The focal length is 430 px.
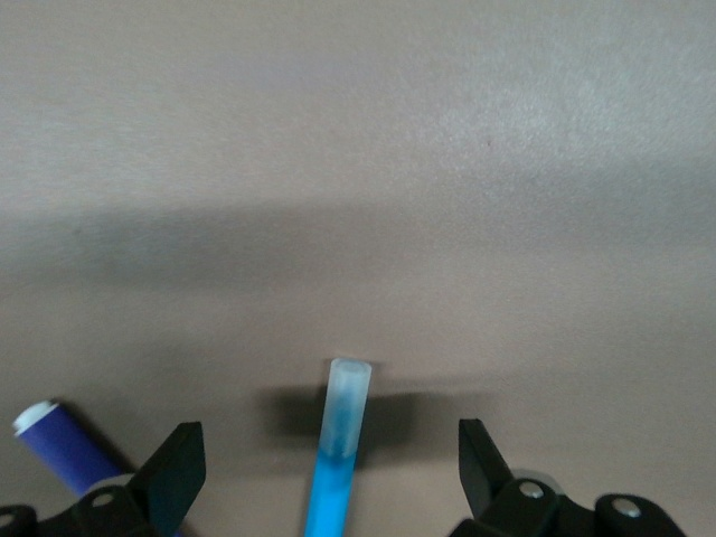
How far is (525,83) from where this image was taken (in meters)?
0.15

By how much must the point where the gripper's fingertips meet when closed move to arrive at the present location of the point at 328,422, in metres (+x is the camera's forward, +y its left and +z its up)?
(0.002, 0.002, 0.001)

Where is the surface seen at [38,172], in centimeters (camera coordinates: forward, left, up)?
(15.8, 11.8, 3.6)

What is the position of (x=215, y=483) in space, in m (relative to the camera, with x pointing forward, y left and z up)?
(0.181, 0.061, -0.090)

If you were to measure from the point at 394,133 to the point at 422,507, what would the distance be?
0.15 m

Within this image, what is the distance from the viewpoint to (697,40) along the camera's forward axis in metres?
0.14

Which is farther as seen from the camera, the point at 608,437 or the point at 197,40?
the point at 608,437

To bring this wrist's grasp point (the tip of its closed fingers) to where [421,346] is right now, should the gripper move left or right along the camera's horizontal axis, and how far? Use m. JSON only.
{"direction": "right", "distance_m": 0.034}

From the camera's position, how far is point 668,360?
0.547 ft

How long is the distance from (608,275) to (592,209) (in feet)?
0.09

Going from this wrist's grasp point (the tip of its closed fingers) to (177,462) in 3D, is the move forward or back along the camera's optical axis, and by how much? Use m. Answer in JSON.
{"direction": "back", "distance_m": 0.037}

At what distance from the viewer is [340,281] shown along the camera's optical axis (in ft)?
0.54

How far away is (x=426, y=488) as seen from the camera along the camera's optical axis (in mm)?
180

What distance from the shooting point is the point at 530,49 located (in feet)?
0.48

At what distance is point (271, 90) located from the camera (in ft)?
0.49

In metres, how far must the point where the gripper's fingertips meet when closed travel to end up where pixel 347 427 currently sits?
0.006

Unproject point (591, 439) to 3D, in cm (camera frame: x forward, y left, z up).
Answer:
(17.4, -9.3, -6.8)

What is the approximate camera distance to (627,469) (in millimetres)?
176

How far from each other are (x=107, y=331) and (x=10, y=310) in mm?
39

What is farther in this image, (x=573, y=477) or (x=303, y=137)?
(x=573, y=477)

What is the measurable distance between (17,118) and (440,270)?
162 mm

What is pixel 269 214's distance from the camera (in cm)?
15.9

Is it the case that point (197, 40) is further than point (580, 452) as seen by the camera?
No

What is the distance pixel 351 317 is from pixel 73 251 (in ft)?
0.36
